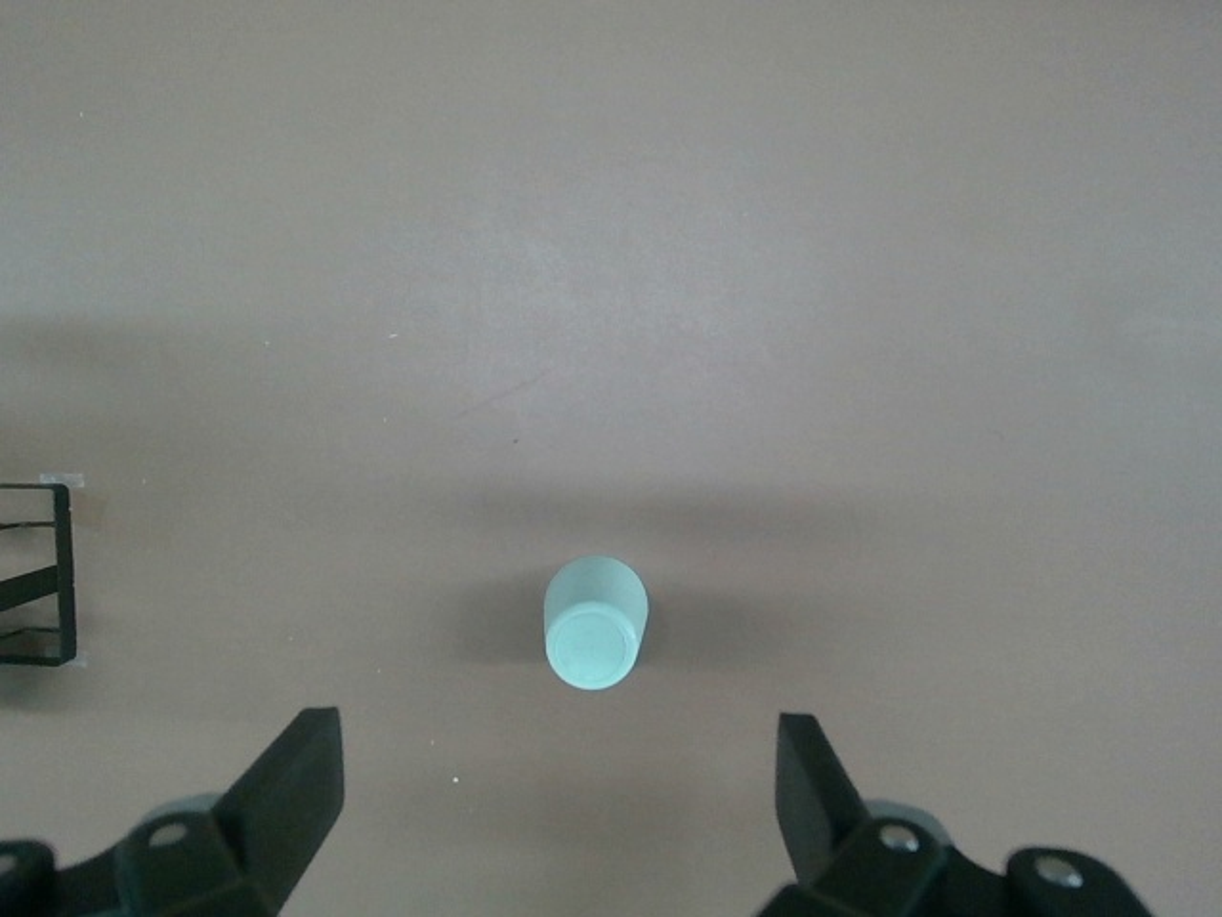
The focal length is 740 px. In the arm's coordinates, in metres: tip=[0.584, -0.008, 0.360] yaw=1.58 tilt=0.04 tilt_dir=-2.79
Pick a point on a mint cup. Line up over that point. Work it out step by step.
Mint cup: at (596, 602)
Spot straight below the gripper: (603, 507)
Error right in the picture ≈ -0.003 m
Error up in the picture ≈ -0.047 m
Picture right, in the arm's axes = (cos(yaw), sin(yaw)) = (cos(1.58), sin(1.58)) = (-0.009, 1.000)
Picture up, in the arm's axes = (-sin(yaw), cos(yaw)) = (-1.000, -0.009)
Move = error right · picture right + error up · picture up = -0.003 · (-0.009, 1.000) + (-0.047) · (-1.000, -0.009) = (0.047, -0.003) m
Target = tip + move = (0.584, -0.008) + (0.047, -0.003) = (0.631, -0.011) m
Distance to move = √(0.047² + (-0.003)²) = 0.047 m
Lined up to begin with (within 0.02 m)? 0.047 ≥ 0.02, so no
